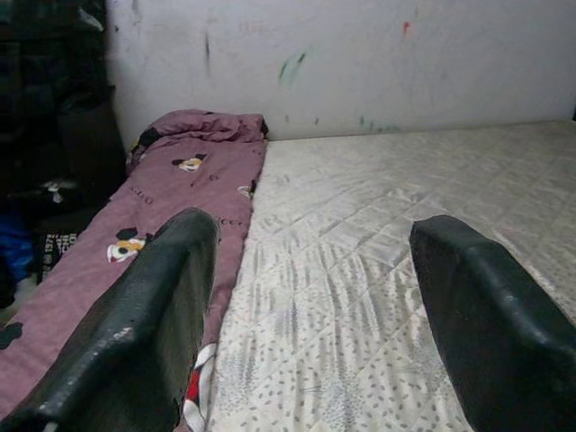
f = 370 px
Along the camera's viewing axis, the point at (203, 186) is 42.0 inches out.
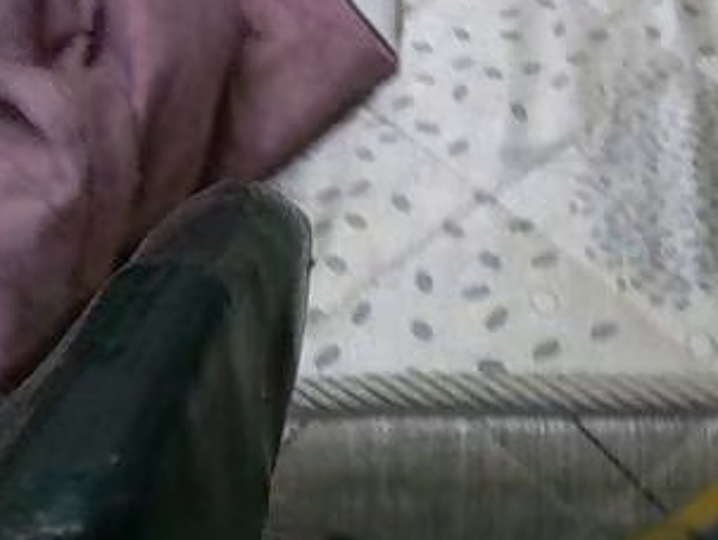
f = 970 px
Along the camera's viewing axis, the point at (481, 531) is 11.3 inches out.
